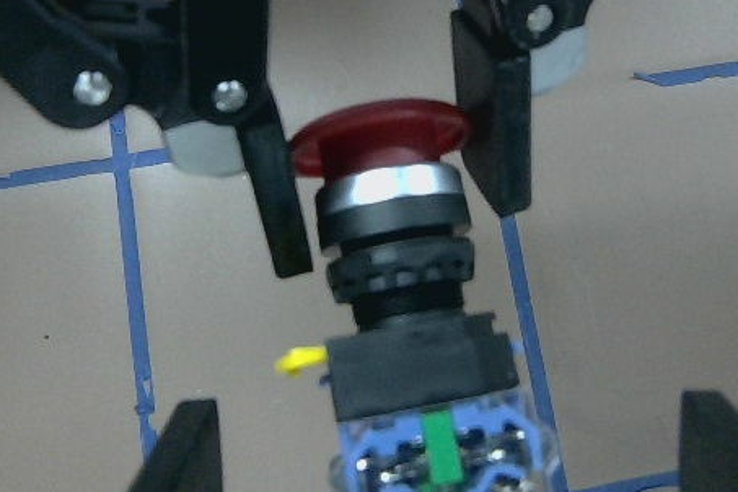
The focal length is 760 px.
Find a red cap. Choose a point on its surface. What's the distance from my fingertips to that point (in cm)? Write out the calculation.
Where the fingertips would meet: pixel (445, 413), depth: about 16.0 cm
Red cap: pixel (378, 132), depth: about 14.0 cm
Forward = object depth - fingertip depth = 14.0 - 16.0 = -2.0 cm
Right of the fingertips: about -1.4 cm
Down from the fingertips: about -5.9 cm
Straight-line distance = sqrt(forward^2 + right^2 + down^2) = sqrt((-2.0)^2 + (-1.4)^2 + (-5.9)^2) = 6.4 cm
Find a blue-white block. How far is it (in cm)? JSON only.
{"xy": [439, 461], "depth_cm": 12.5}
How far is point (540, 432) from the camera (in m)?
0.13
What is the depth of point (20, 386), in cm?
46.3
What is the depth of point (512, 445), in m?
0.13
